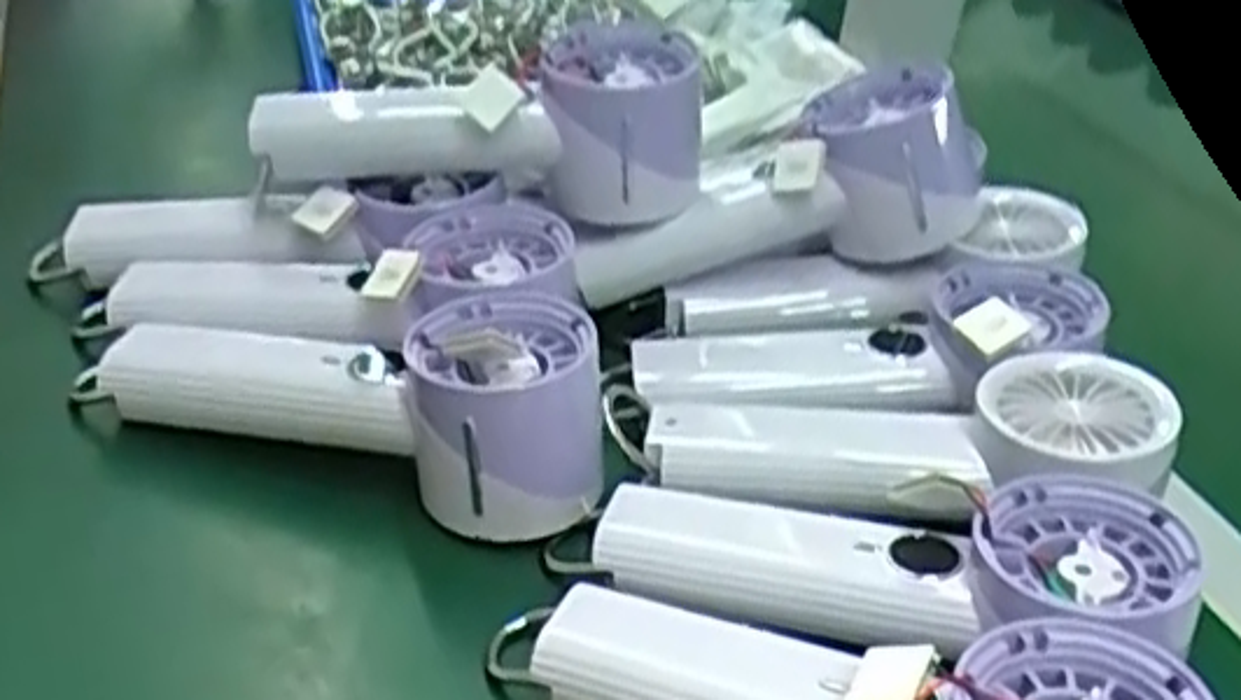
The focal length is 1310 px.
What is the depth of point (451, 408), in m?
0.421
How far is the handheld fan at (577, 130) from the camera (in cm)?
50.4
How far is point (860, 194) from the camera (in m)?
0.498
